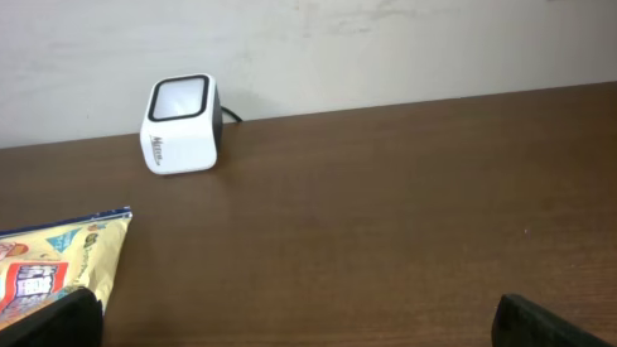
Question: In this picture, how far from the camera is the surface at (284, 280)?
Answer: Approximately 34 cm.

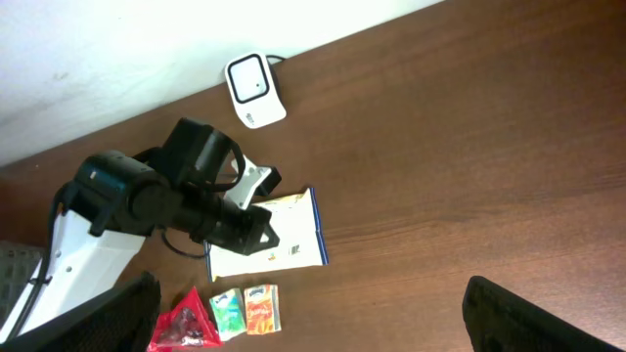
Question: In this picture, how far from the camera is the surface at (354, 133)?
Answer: Approximately 60 cm.

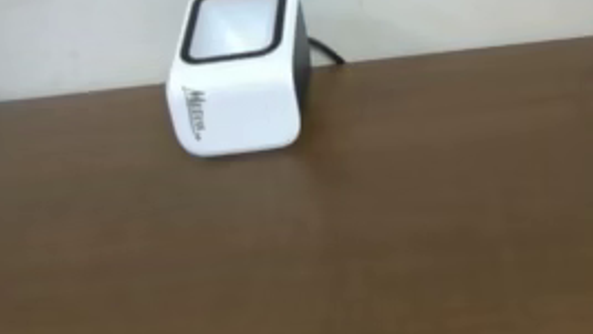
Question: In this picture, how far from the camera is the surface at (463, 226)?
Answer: Approximately 40 cm.

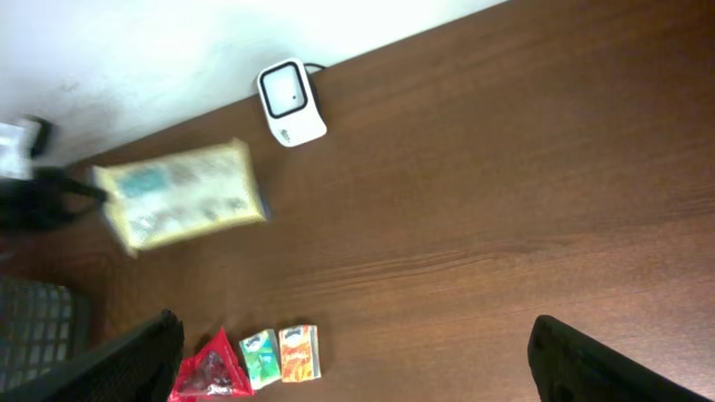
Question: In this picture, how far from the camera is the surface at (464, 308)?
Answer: Approximately 50 cm.

